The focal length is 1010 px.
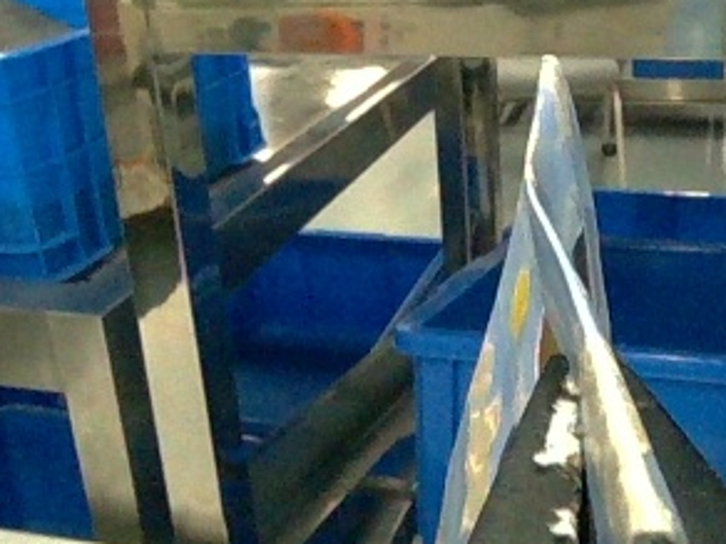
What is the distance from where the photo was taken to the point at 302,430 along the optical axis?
87.2 centimetres

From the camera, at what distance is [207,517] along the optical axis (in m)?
0.680

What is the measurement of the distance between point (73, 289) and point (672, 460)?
2.157 ft

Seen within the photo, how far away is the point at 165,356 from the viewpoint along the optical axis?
638mm

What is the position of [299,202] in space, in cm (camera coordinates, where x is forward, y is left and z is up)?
(89.5, 5.4, 6.2)

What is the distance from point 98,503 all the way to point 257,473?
0.137 m

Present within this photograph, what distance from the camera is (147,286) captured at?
2.038 feet

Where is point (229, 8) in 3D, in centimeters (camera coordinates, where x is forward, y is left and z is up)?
(52.7, 6.9, 13.9)

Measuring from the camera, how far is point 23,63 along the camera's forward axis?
0.686 meters

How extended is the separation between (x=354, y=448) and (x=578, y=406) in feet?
2.878

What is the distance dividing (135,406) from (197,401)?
0.060 meters

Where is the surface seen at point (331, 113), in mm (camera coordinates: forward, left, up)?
(1034, 31, 165)

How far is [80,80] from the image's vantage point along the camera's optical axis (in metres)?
0.731

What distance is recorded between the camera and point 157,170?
58.8 cm

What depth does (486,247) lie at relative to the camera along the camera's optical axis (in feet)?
4.351

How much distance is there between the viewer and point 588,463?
0.084 meters
